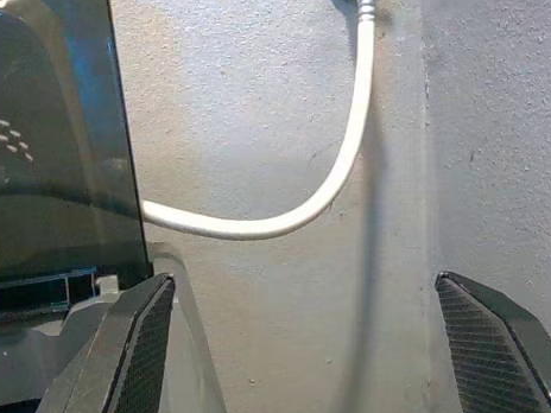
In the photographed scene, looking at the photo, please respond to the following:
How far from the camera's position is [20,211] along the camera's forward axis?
15.64 inches

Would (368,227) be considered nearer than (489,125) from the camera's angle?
No

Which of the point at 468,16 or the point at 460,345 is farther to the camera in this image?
the point at 468,16

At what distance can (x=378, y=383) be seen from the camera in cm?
72.3

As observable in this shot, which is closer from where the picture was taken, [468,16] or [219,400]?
[219,400]

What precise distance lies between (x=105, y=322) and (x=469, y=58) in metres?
0.570

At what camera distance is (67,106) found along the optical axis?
38.9cm

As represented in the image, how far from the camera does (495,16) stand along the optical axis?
519 mm

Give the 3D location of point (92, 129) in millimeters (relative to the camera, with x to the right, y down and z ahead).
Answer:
(-154, -64, 397)

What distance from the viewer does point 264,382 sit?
676 mm

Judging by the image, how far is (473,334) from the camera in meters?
0.097

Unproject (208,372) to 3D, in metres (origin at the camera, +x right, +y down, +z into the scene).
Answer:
(-0.040, 0.100, 0.285)

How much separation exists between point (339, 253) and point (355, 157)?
0.205 meters

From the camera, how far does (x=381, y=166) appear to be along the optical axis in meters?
0.661

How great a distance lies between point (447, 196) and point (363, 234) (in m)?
0.118

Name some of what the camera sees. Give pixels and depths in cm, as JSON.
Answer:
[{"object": "white hose", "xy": [340, 173], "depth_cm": 49.0}]

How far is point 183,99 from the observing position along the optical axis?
0.577 metres

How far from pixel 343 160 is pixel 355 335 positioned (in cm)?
31.2
